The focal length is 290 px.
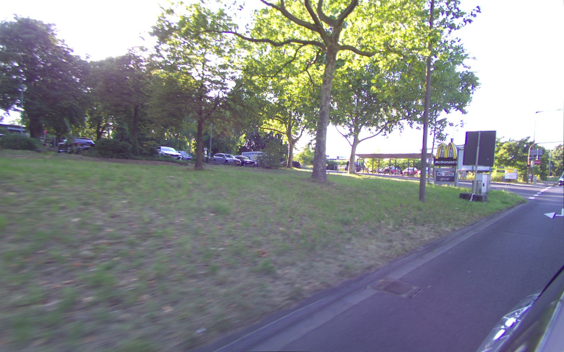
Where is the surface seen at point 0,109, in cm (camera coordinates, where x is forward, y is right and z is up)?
(3248, -3097, 679)

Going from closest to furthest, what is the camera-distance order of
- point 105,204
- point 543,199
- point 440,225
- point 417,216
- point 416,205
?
point 105,204
point 440,225
point 417,216
point 416,205
point 543,199

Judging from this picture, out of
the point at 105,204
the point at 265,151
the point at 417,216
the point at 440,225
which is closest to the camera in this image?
the point at 105,204

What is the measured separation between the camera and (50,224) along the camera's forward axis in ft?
13.5

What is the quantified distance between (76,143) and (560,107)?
5624 centimetres

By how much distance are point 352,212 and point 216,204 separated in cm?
358

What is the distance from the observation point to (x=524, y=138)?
42.7m

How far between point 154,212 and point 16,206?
6.31 ft

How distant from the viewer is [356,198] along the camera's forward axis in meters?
9.51

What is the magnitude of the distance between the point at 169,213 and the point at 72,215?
4.61 feet

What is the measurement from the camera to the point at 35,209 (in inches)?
173

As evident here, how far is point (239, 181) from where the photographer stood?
28.0 feet

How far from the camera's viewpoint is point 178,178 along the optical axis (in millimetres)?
7685

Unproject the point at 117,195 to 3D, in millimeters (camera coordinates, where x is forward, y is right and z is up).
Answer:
(5592, -3077, -429)

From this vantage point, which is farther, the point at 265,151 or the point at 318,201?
the point at 265,151

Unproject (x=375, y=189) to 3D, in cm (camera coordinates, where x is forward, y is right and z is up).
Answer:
(1259, 422, -70)

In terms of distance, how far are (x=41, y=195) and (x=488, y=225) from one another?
10.8 metres

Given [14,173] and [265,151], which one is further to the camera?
[265,151]

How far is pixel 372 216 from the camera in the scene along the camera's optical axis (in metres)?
7.49

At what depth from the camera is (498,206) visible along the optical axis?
1129 centimetres

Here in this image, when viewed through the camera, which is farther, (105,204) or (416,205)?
(416,205)

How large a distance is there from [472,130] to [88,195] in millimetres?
15500

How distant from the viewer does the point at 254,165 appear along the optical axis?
36872mm
